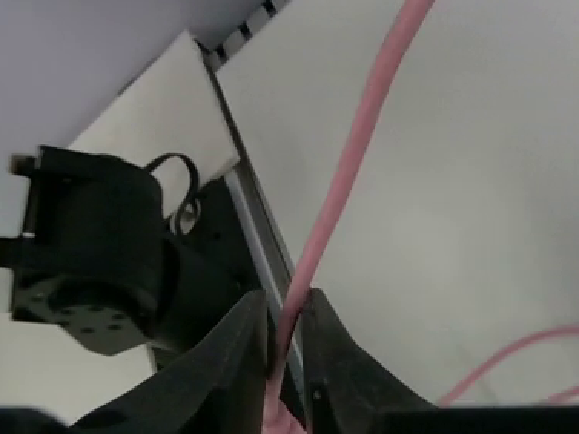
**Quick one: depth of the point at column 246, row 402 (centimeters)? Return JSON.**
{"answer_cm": 10.3}

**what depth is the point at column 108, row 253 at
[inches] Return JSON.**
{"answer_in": 10.9}

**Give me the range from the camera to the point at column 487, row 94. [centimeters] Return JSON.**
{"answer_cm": 33.4}

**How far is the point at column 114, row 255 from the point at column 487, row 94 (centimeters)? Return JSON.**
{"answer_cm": 21.5}

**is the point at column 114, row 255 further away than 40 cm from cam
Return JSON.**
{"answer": false}

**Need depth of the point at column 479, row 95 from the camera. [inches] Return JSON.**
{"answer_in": 13.3}

